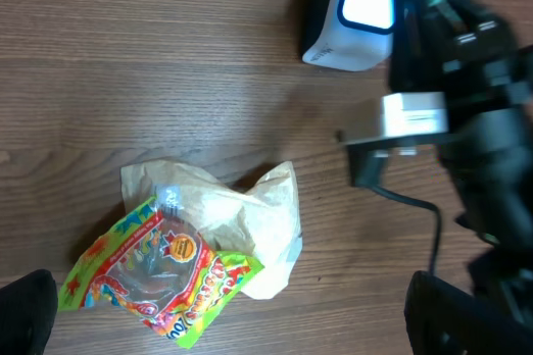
1. Estimate the left/right move needed to align the gripper with the candy bag at x=150, y=269. Give it in cm. Return JSON. Count right as positive.
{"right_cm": -7}
2. How far does the hand have to reach forward to get level with the candy bag at x=150, y=269? Give it in cm. Return JSON.
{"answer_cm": 15}
